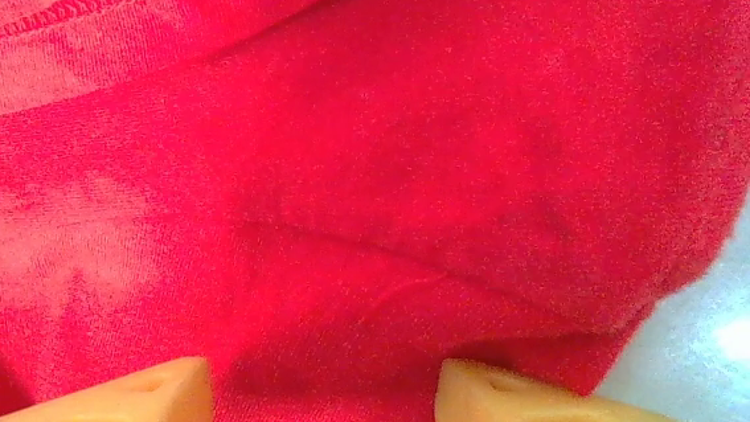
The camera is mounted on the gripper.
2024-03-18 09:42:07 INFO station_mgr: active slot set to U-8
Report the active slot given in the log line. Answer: The active slot is U-8.
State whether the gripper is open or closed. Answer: The gripper is open, with a clear gap between its two jaws.
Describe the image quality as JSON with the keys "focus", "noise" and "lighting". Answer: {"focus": "somewhat soft", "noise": "grainy", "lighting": "bright, with a glare spot at the right edge"}
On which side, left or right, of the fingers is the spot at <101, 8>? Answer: left
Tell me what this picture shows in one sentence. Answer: A close-up of red fabric with a few creases lies on a pale surface, with two orange-yellow gripper jaws at the bottom edge.
